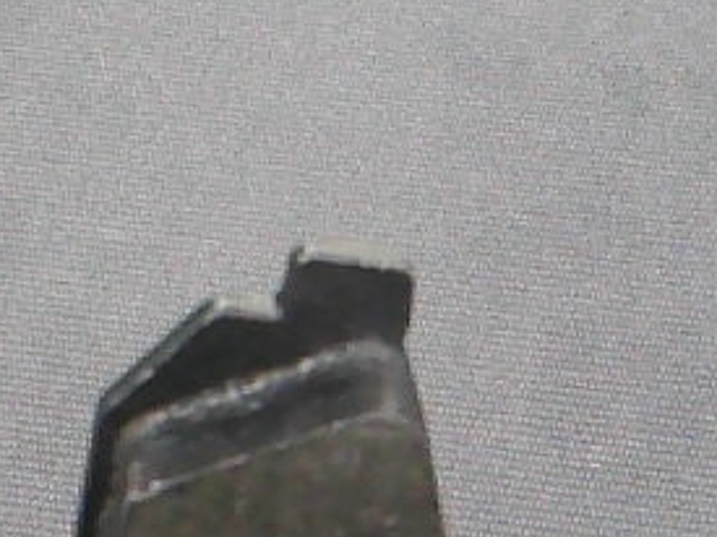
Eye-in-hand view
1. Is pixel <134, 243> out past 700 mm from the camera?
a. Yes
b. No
b
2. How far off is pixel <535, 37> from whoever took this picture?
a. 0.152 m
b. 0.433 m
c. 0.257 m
b
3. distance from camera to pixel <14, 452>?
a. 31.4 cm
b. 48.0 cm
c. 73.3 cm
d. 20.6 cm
a
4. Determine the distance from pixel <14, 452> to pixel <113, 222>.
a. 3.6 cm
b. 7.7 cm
b
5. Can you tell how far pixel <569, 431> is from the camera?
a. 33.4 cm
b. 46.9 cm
a
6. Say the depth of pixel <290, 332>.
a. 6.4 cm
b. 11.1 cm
b
